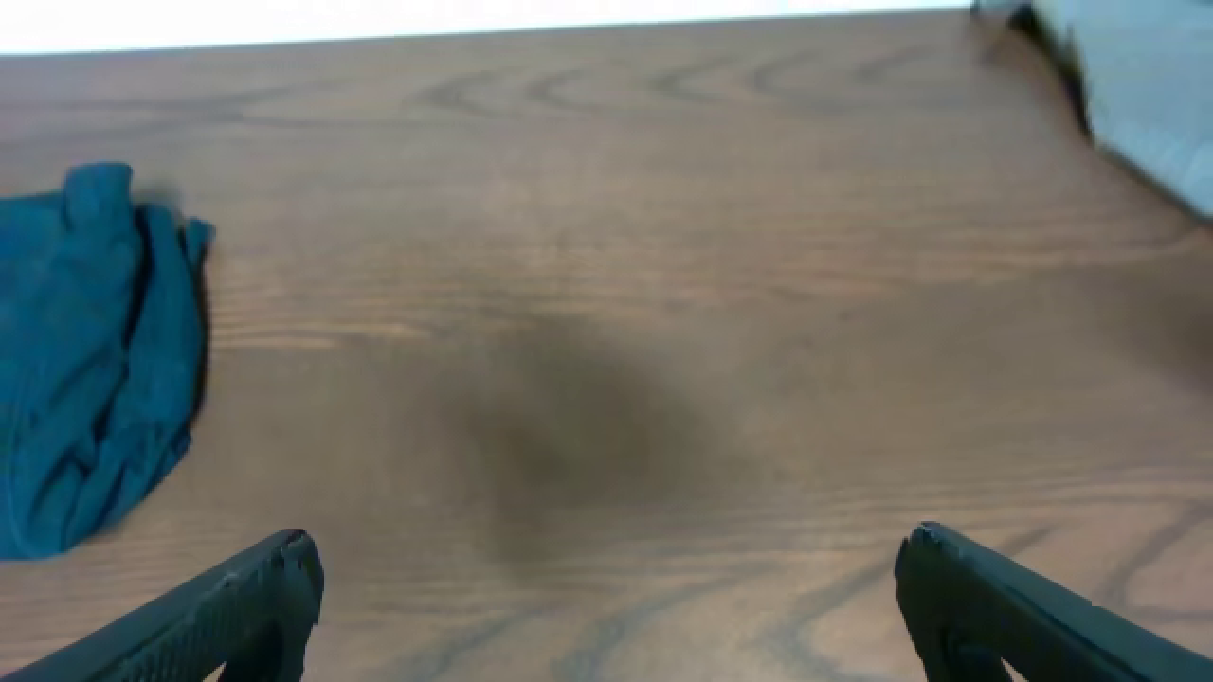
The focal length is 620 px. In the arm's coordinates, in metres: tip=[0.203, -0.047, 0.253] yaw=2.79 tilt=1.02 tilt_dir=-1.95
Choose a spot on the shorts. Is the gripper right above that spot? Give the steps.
Shorts: pixel (86, 360)
Going straight down, the gripper lands at: (578, 676)
Gap right in the picture ≈ -0.298 m
Gap up in the picture ≈ 0.157 m
Picture right, in the arm's axes = (cos(yaw), sin(yaw)) = (cos(2.79), sin(2.79)) = (-0.939, 0.344)
Picture up, in the arm's axes = (-sin(yaw), cos(yaw)) = (-0.344, -0.939)
Move = gap right × picture right + gap up × picture up = -0.298 × (-0.939, 0.344) + 0.157 × (-0.344, -0.939) = (0.226, -0.250) m
Target = tip + move = (0.203, -0.047) + (0.226, -0.250) = (0.429, -0.297) m
Length of the move = √(0.226² + (-0.250)²) = 0.337 m
Lined up (within 0.02 m)? 0.337 ≥ 0.02, so no
